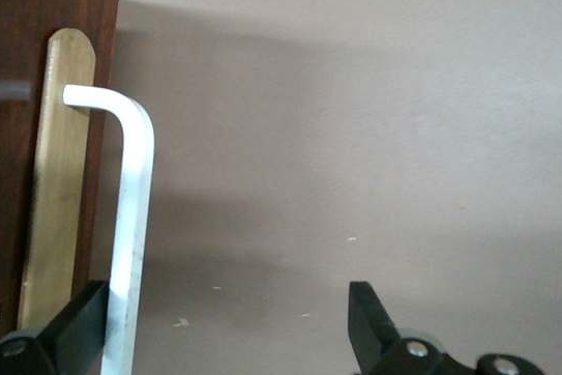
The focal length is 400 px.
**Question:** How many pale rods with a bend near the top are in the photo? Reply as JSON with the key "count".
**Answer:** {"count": 1}

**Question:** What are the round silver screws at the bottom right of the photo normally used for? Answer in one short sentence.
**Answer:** They are normally used to fasten parts together.

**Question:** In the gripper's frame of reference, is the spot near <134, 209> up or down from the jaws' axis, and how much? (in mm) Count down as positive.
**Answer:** -43

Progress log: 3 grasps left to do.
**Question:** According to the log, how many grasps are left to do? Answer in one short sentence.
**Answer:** There are 3 grasps left to do.

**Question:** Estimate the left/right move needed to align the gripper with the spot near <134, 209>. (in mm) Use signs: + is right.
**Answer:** -33

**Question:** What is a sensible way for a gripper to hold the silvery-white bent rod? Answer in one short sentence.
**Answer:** Grip it firmly along its long straight section, away from the curve.

